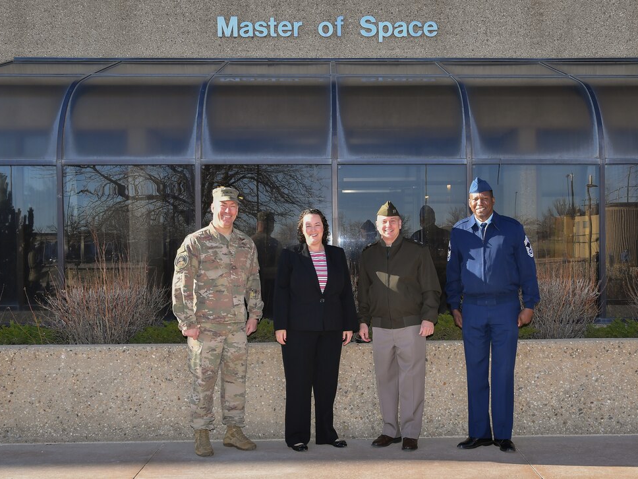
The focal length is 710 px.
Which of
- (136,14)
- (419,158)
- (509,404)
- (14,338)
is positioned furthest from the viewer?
(136,14)

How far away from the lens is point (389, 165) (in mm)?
9057

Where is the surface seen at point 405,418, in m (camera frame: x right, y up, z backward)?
(0.66, -1.37, -5.38)

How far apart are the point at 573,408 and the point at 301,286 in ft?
8.15

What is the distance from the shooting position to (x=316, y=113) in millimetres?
9213

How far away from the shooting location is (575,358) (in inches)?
228

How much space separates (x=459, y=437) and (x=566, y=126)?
5.06m

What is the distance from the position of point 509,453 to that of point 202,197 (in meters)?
5.24

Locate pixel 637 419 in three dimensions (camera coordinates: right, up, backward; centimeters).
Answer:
(262, -148, -577)

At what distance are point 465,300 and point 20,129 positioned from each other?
21.1 ft

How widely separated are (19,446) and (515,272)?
413 centimetres

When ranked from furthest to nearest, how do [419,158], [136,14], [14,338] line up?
[136,14] > [419,158] > [14,338]

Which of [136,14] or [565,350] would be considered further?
[136,14]

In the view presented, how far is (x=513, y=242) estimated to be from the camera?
5.39 metres

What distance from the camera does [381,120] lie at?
914 centimetres

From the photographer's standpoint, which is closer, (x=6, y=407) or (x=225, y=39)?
(x=6, y=407)

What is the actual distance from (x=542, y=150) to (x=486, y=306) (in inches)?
175

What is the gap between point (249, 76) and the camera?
997cm

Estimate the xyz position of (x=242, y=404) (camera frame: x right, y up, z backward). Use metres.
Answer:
(-0.59, -1.26, -5.42)

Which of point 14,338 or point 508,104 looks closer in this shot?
point 14,338

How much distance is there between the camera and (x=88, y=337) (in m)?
6.35

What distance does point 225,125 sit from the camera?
913 centimetres

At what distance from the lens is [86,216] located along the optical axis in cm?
902
